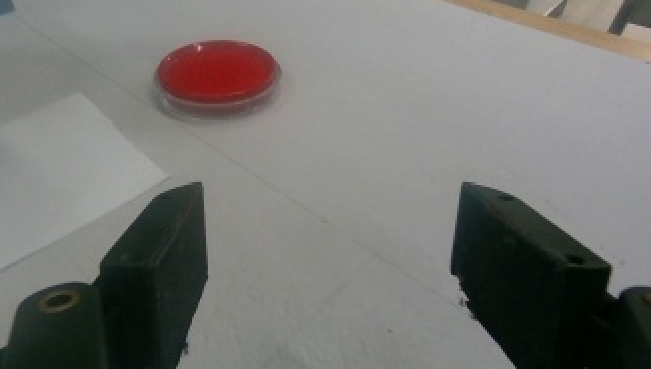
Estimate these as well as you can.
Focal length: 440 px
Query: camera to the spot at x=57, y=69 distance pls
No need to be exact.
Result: 0.29 m
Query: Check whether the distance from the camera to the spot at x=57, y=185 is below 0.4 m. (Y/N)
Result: Y
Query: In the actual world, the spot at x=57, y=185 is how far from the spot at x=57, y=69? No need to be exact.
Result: 0.13 m
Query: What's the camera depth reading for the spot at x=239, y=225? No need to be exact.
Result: 0.20 m
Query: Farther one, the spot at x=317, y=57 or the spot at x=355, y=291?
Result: the spot at x=317, y=57
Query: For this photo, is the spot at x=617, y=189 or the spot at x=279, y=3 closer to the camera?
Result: the spot at x=617, y=189
